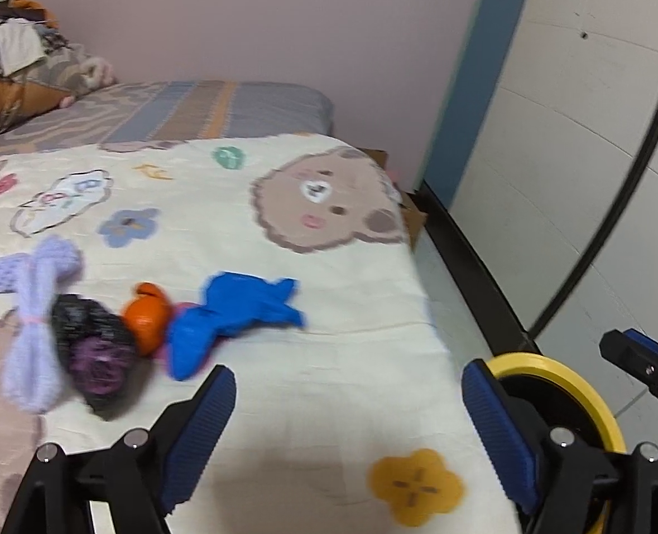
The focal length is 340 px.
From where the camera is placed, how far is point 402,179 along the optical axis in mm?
1841

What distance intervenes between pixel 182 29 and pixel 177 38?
4.9cm

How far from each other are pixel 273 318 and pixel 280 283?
0.166ft

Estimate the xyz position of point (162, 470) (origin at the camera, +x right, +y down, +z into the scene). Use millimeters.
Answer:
(-39, 46, 62)

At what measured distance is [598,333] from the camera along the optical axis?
677 mm

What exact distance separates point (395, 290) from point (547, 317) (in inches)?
31.78

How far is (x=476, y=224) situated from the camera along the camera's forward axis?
1.28 metres

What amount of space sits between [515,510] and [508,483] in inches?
7.89

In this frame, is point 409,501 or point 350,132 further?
point 350,132

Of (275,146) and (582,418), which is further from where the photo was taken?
(275,146)

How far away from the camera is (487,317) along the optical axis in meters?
1.17

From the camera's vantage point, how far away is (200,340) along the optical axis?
0.764 ft

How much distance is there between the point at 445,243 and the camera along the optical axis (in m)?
1.52

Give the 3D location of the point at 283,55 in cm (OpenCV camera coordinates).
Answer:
(-21.8, -96.9, 134.7)

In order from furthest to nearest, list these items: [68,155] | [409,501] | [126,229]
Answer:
[68,155] > [126,229] > [409,501]

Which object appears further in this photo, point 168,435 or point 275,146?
point 275,146

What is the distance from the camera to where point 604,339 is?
0.496ft

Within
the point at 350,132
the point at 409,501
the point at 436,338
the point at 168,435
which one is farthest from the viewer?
the point at 350,132

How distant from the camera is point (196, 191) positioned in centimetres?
43.1

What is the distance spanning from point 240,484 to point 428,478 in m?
0.13

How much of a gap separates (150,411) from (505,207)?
48.00 inches

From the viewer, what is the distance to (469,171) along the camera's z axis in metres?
1.35

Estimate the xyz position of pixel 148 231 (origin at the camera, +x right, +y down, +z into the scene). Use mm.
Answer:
(-199, -40, 339)
